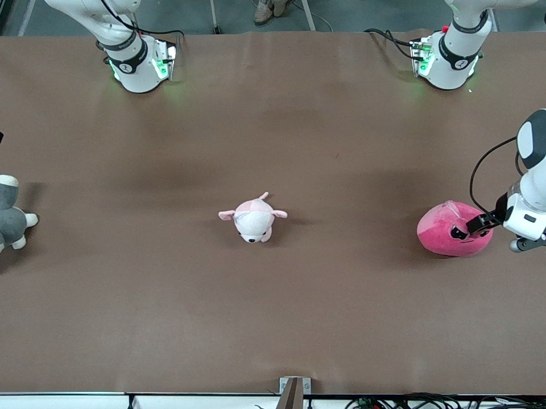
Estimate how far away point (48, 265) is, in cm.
108.6
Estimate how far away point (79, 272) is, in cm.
107.4
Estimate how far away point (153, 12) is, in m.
2.483
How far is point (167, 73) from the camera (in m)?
1.310
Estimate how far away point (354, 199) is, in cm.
114.1
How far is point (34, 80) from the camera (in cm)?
131.3
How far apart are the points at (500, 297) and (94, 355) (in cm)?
110.8
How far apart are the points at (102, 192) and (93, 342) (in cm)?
44.2
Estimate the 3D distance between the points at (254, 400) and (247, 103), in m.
0.901
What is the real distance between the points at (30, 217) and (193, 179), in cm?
49.0
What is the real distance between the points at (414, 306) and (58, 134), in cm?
123.7
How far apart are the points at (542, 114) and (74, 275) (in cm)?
119.6
